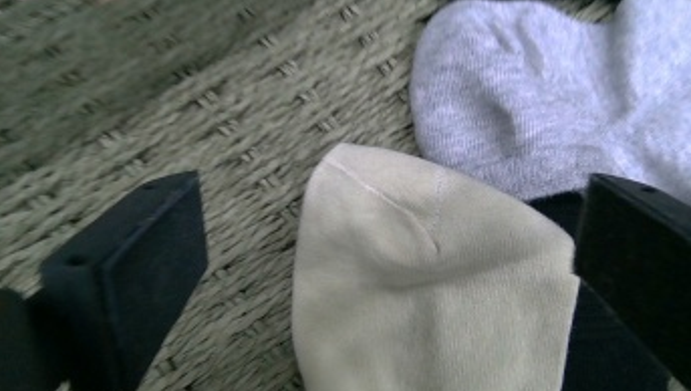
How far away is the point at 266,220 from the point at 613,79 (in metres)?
0.12

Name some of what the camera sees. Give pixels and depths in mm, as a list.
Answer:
- beige sock (426, 295): 121 mm
- grey sock (619, 103): 126 mm

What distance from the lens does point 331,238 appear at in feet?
0.41

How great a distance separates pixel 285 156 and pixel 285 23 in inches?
1.64

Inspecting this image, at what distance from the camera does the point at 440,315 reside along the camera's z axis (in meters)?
0.12

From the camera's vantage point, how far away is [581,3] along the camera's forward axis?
14.3 centimetres

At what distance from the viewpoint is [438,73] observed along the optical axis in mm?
127

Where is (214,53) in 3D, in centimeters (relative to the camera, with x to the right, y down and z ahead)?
(-4.0, -4.3, 13.4)

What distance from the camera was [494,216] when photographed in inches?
4.47

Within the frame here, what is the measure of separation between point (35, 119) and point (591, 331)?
0.17 meters

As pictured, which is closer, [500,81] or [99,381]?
[99,381]

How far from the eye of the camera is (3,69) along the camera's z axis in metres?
0.13

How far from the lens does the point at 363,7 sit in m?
0.14

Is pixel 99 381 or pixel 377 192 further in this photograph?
pixel 377 192

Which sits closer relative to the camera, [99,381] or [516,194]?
[99,381]

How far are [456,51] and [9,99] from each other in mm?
128

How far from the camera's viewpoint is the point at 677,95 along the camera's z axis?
0.13 meters

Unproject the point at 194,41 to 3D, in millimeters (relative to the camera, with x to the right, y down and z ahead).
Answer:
(-45, -47, 133)
